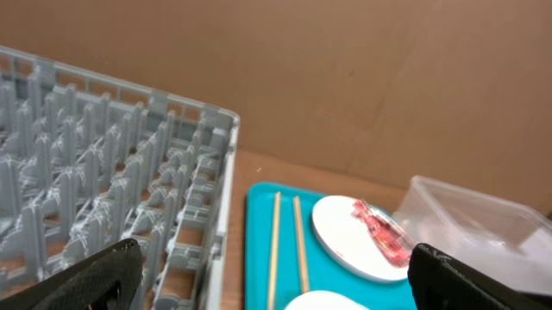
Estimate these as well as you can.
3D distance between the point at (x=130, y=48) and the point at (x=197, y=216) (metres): 0.363
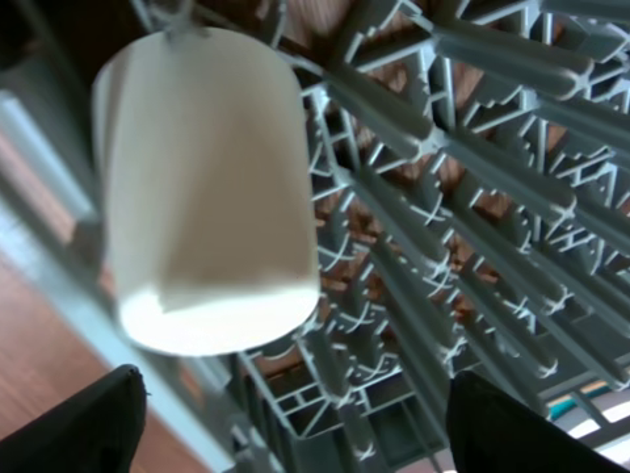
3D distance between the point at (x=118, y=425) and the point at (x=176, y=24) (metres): 0.103
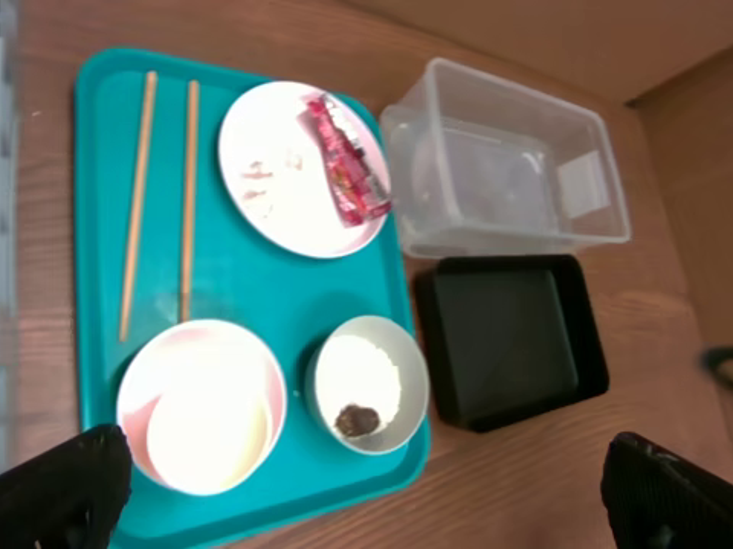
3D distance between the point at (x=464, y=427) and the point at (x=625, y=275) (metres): 0.460
